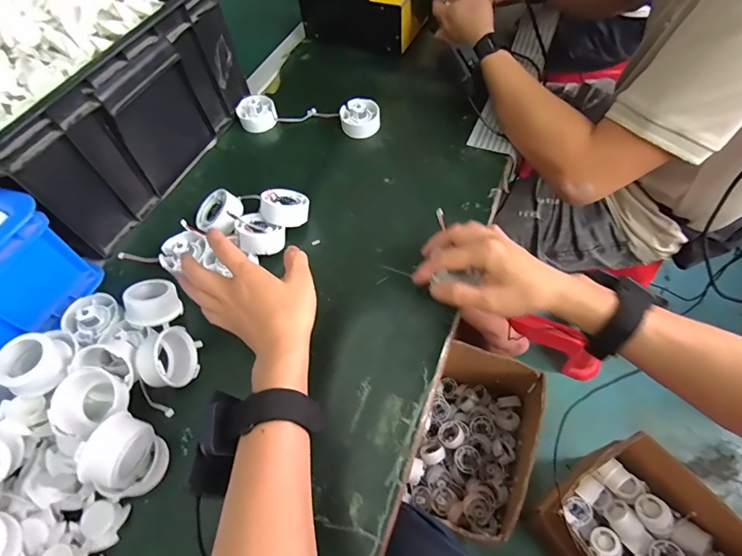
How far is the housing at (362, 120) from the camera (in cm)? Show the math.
Endpoints: (339, 118), (380, 118)
Physical span ≈ 5.8 cm
Apparent span = 380 − 339 = 41 px
Focal length ≈ 410 px
Distance from the camera = focal length × physical span ÷ apparent span = 410 × 5.8 ÷ 41 = 58.0 cm
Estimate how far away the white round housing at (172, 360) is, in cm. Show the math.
Endpoints: (134, 358), (198, 358)
Physical span ≈ 6.1 cm
Apparent span = 198 − 134 = 64 px
Distance from the camera = focal length × physical span ÷ apparent span = 410 × 6.1 ÷ 64 = 39.1 cm
